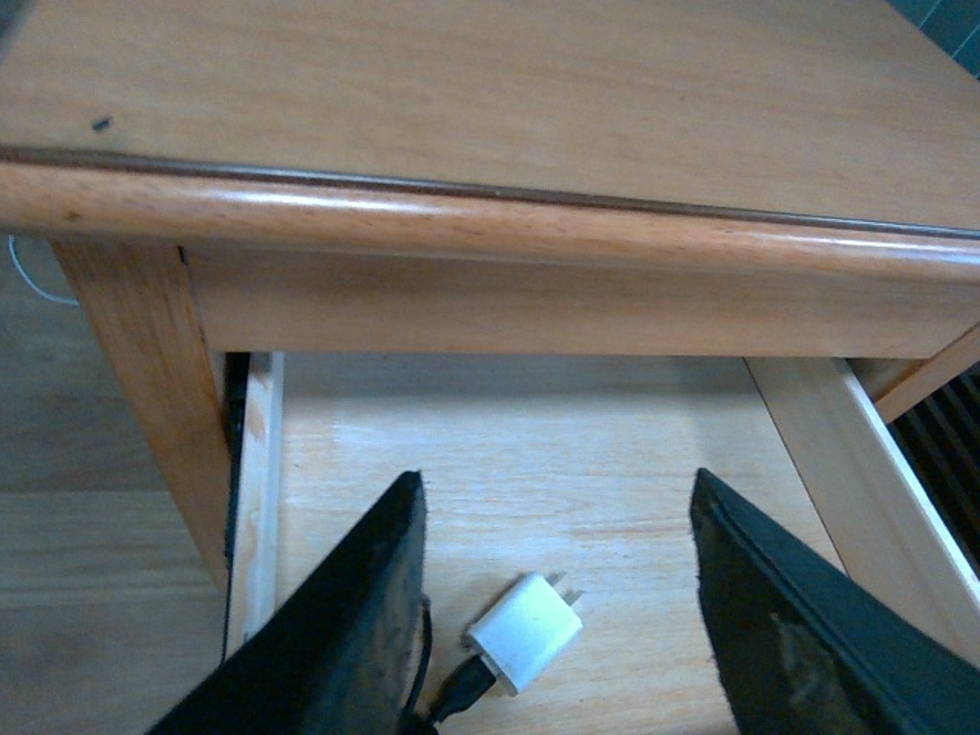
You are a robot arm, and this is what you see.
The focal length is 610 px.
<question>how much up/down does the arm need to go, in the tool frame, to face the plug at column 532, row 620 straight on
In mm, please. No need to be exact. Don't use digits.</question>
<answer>down: one hundred eighty-three millimetres</answer>
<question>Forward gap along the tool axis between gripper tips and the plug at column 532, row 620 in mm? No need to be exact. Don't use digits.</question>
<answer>one hundred twenty millimetres</answer>
